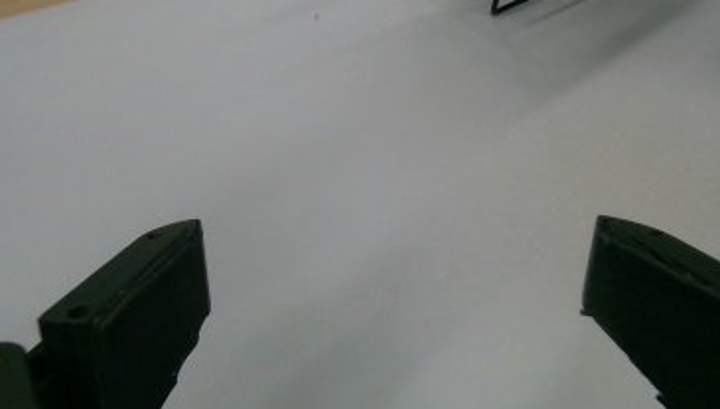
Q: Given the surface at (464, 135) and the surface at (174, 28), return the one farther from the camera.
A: the surface at (174, 28)
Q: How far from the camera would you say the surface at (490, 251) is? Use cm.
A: 19.8 centimetres
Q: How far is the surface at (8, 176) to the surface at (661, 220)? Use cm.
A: 32.5 centimetres
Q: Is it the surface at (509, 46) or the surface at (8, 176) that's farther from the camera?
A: the surface at (509, 46)
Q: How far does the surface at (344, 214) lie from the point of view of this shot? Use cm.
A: 20.5 centimetres
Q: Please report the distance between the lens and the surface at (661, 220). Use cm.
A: 21.7 centimetres
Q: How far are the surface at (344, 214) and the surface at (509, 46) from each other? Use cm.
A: 19.0 centimetres
